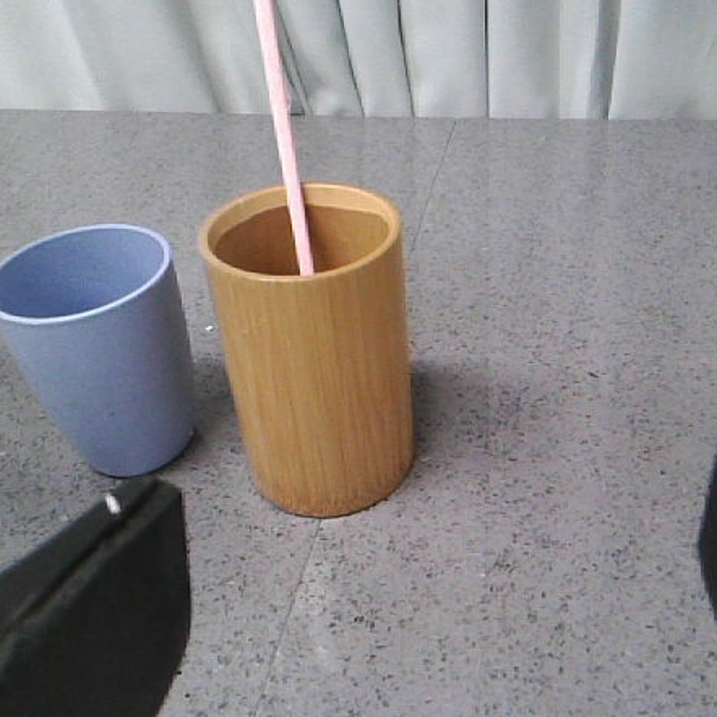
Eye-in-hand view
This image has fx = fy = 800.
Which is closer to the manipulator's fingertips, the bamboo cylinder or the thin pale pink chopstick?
the bamboo cylinder
